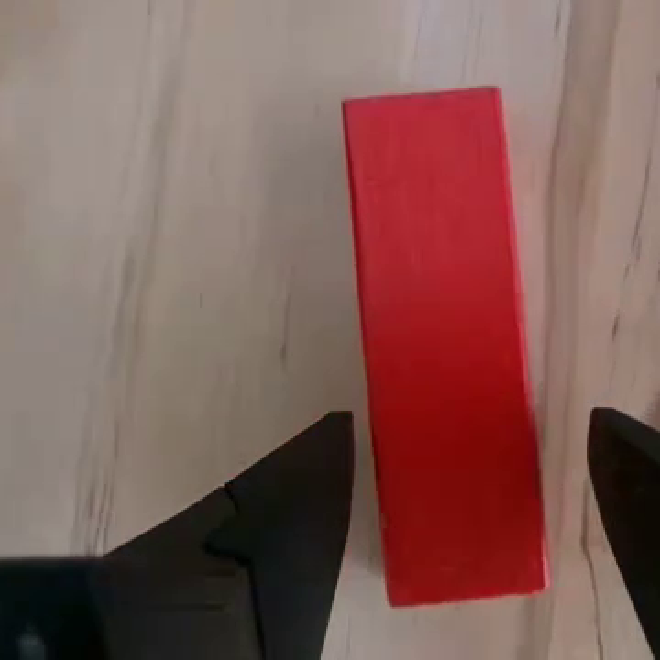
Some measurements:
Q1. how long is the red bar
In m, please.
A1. 0.086 metres

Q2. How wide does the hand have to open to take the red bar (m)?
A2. 0.026 metres

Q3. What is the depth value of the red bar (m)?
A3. 0.099 metres

